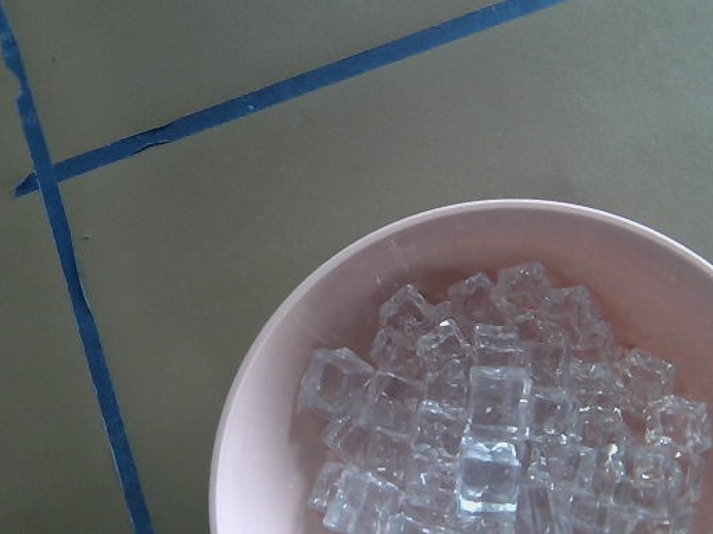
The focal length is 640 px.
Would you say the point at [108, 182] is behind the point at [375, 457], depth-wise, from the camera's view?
Yep.

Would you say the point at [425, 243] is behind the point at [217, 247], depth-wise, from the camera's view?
Nope.

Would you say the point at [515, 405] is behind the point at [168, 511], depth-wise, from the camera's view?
Nope.

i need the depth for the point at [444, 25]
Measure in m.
0.319 meters.

